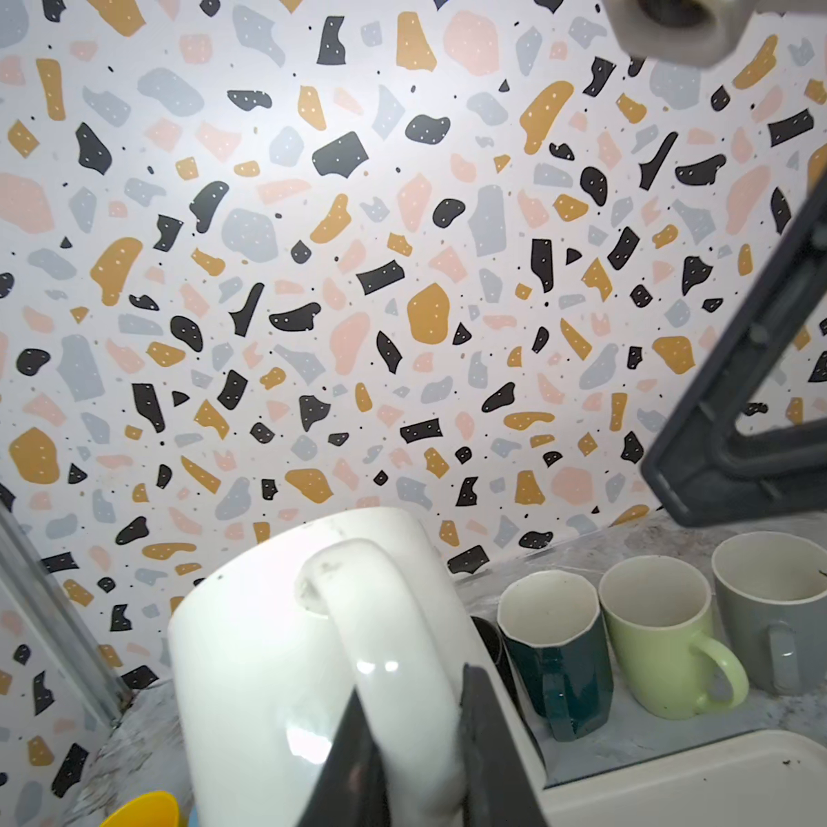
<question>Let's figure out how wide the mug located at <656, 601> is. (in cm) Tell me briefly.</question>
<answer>It measures about 7.6 centimetres.</answer>
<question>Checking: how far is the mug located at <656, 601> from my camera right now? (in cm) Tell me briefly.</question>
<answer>40.9 centimetres from the camera.</answer>
